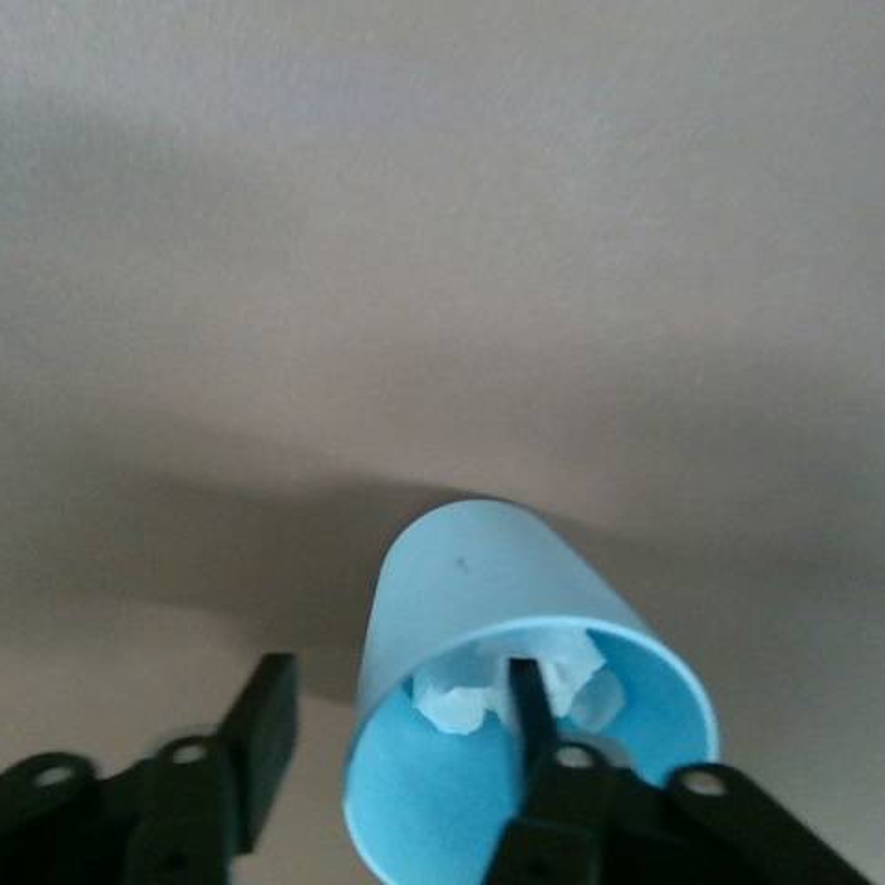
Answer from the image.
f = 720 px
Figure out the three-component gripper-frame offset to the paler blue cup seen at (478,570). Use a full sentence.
The hand-frame displacement from the fingertips to the paler blue cup seen at (478,570) is 0.018m to the right, 0.037m up and 0.005m back.

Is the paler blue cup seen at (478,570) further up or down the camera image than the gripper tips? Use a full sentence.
The paler blue cup seen at (478,570) is further up in the camera image.

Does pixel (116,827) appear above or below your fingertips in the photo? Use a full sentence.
Pixel (116,827) appears below the fingertips in the photo.

